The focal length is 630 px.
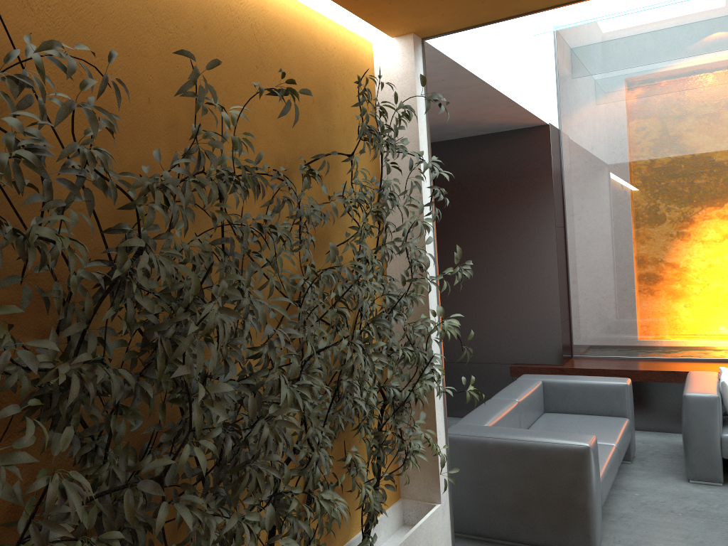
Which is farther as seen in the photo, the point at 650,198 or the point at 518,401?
the point at 650,198

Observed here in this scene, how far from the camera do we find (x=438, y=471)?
3496 millimetres

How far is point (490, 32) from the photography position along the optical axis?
4.69m

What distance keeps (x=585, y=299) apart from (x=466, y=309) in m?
1.24

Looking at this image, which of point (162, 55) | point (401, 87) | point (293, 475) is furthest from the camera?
point (401, 87)

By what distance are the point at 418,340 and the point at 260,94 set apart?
1.85 m

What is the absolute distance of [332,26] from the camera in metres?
3.19

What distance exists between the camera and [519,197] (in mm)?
6397

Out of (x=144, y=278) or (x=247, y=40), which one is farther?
(x=247, y=40)

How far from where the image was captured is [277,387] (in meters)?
1.89

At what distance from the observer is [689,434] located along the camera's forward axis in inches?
181

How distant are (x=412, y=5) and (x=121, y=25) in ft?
5.04

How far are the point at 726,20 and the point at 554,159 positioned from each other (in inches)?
76.5

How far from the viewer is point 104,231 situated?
5.65 feet

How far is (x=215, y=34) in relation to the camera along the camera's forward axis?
2426 mm

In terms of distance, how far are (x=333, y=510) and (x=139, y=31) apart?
1.79 metres

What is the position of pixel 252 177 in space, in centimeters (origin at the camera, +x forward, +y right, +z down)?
(218, -39, -33)

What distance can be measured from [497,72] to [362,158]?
1945 millimetres

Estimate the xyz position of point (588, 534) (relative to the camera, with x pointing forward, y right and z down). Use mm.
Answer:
(3565, 1268, 1477)

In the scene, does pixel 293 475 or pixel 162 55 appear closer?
pixel 162 55

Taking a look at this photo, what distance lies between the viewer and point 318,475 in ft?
7.18

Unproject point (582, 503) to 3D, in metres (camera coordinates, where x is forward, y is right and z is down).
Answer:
(3.56, 1.23, 1.30)

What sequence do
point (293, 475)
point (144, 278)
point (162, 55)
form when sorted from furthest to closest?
point (293, 475) → point (162, 55) → point (144, 278)
